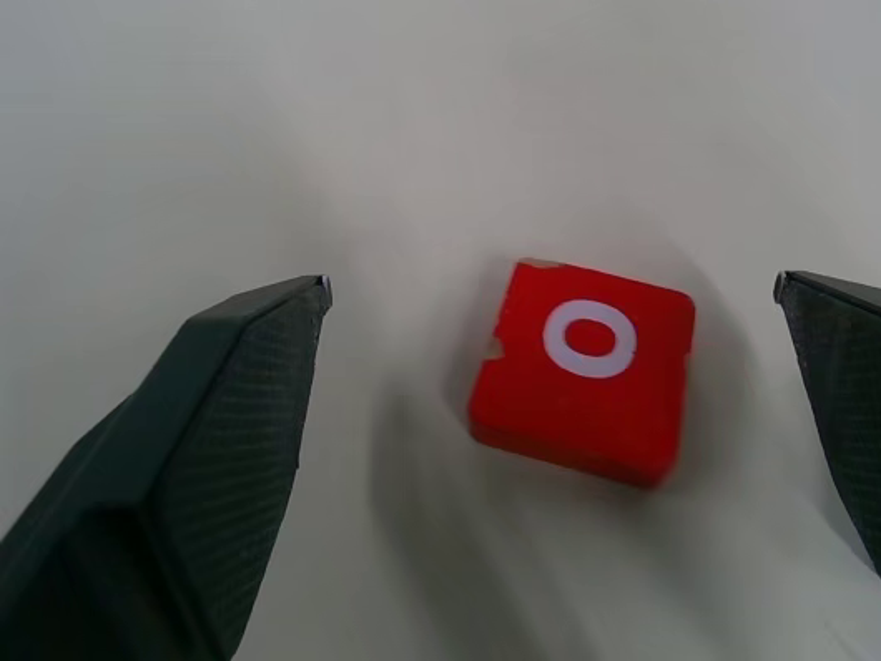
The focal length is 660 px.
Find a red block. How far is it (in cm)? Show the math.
Position in the image: (582, 379)
Opposite edges: (492, 344), (683, 395)
Apparent size = sqrt((683 - 492)**2 + (395 - 344)**2) = 198 px
Actual size ~ 3.1 cm
Depth = focal length * actual size / apparent size = 660 * 3.1 / 198 = 10.3 cm
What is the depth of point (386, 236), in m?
0.126
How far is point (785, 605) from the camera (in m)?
0.089
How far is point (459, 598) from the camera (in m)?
0.092
